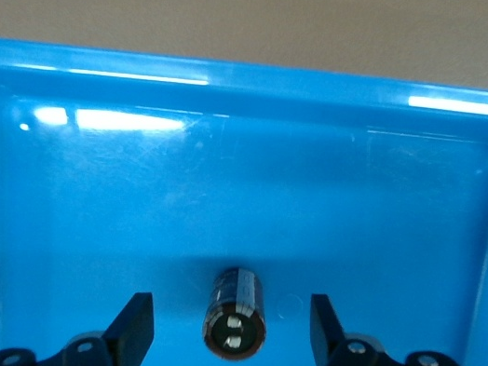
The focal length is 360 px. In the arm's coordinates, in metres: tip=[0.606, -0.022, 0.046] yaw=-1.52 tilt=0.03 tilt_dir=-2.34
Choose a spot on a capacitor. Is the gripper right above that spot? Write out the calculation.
Capacitor: at (233, 315)
Going straight down, the gripper lands at: (231, 312)
Offset right in the picture ≈ 0.001 m
Offset up in the picture ≈ -0.001 m
Picture right, in the arm's axes = (cos(yaw), sin(yaw)) = (cos(-1.52), sin(-1.52)) = (0.051, -0.999)
Picture up, in the arm's axes = (-sin(yaw), cos(yaw)) = (0.999, 0.051)
Move = offset right · picture right + offset up · picture up = 0.001 · (0.051, -0.999) + (-0.001) · (0.999, 0.051) = (-0.001, -0.001) m
Target = tip + move = (0.606, -0.022) + (-0.001, -0.001) = (0.605, -0.023) m
Distance to move = √((-0.001)² + (-0.001)²) = 0.001 m
Lined up (within 0.02 m)? 0.001 < 0.02, so yes
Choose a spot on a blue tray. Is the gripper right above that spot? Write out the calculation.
Blue tray: at (64, 201)
Going straight down, the gripper lands at: (231, 312)
Offset right in the picture ≈ -0.097 m
Offset up in the picture ≈ 0.050 m
Picture right, in the arm's axes = (cos(yaw), sin(yaw)) = (cos(-1.52), sin(-1.52)) = (0.051, -0.999)
Picture up, in the arm's axes = (-sin(yaw), cos(yaw)) = (0.999, 0.051)
Move = offset right · picture right + offset up · picture up = -0.097 · (0.051, -0.999) + 0.050 · (0.999, 0.051) = (0.045, 0.099) m
Target = tip + move = (0.606, -0.022) + (0.045, 0.099) = (0.651, 0.077) m
Distance to move = √(0.045² + 0.099²) = 0.109 m
Lined up (within 0.02 m)? 0.109 ≥ 0.02, so no
